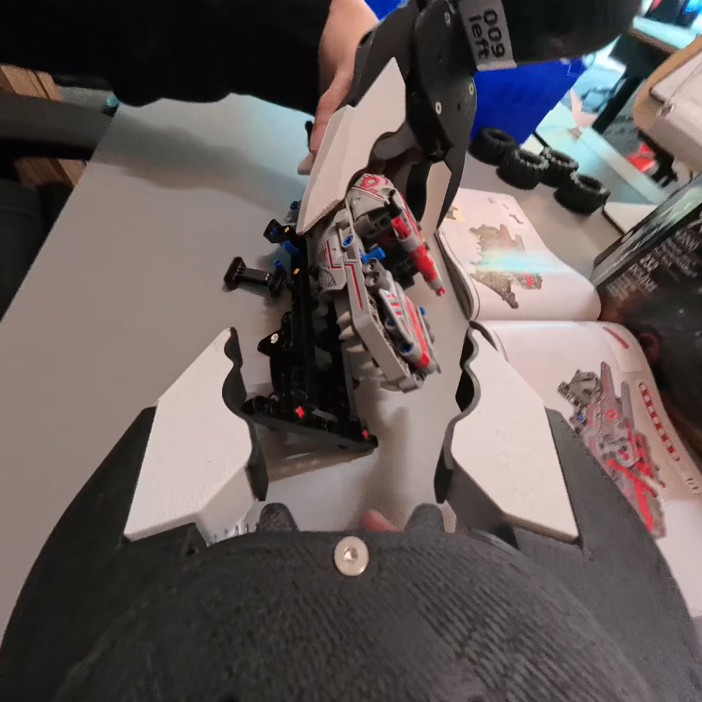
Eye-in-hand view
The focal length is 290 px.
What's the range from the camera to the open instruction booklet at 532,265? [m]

0.277 meters

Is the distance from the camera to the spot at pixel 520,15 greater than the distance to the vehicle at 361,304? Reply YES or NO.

YES

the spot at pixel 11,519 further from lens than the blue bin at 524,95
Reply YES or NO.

NO

